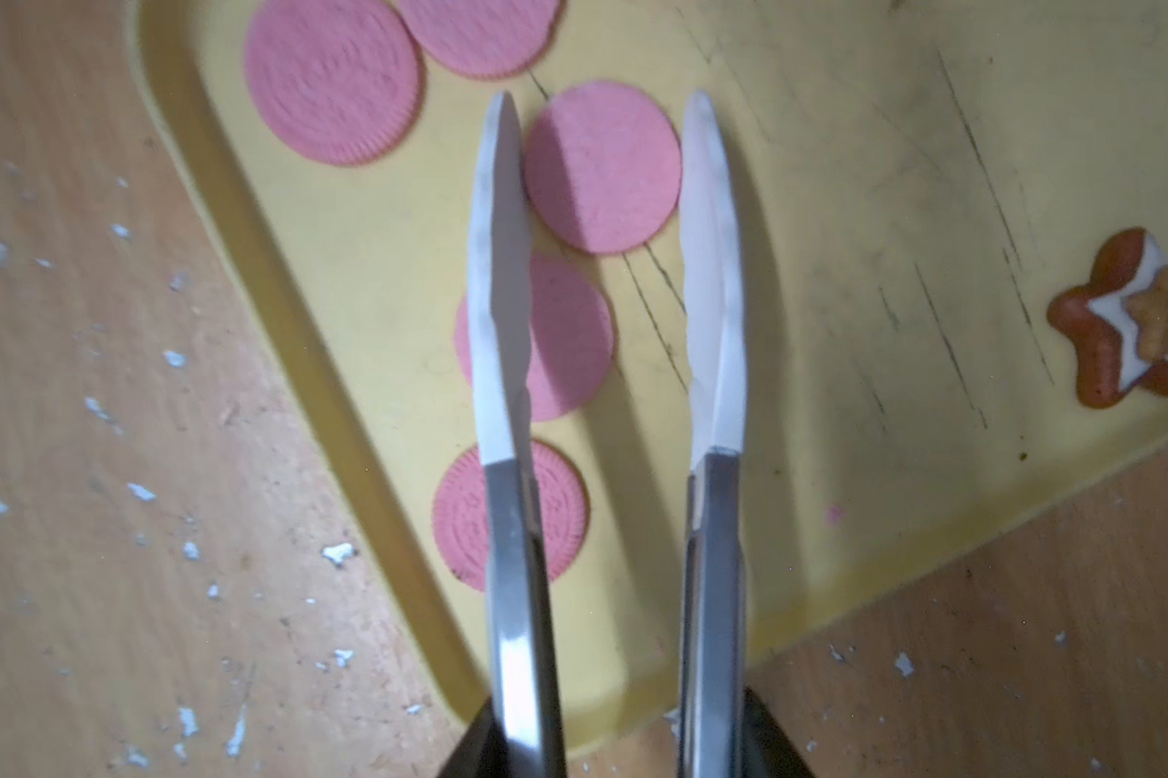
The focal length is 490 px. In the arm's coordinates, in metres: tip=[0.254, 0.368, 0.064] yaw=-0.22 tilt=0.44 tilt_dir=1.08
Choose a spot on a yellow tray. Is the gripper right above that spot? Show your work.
Yellow tray: pixel (950, 139)
Spot straight below the gripper: (590, 611)
Gap right in the picture ≈ 0.107 m
Gap up in the picture ≈ 0.132 m
Picture right, in the arm's axes = (cos(yaw), sin(yaw)) = (cos(-0.22), sin(-0.22)) = (0.976, -0.218)
Picture up, in the arm's axes = (-sin(yaw), cos(yaw)) = (0.218, 0.976)
Move = gap right × picture right + gap up × picture up = 0.107 × (0.976, -0.218) + 0.132 × (0.218, 0.976) = (0.133, 0.106) m
New position = tip + move = (0.254, 0.368) + (0.133, 0.106) = (0.387, 0.474) m
Distance to move = √(0.133² + 0.106²) = 0.170 m
Lined up (within 0.02 m)? 0.170 ≥ 0.02, so no
